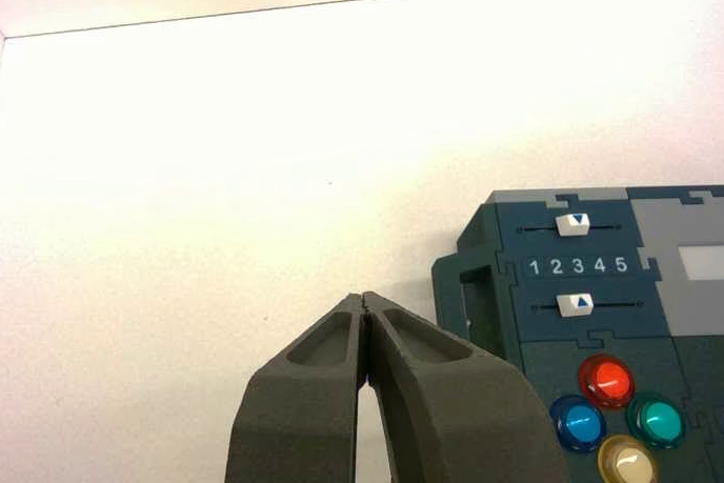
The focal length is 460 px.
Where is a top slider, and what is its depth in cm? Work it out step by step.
Pixel: (571, 224)
Edges: (556, 225), (589, 225)
Apparent size = 589 - 556 = 33 px
Actual size: about 2.1 cm
Depth = focal length * actual size / apparent size = 460 * 2.1 / 33 = 29.3 cm
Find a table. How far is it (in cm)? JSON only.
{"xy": [152, 242], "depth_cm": 41.5}
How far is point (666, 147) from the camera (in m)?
0.449
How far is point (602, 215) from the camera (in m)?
0.324
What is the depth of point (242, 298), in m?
0.394
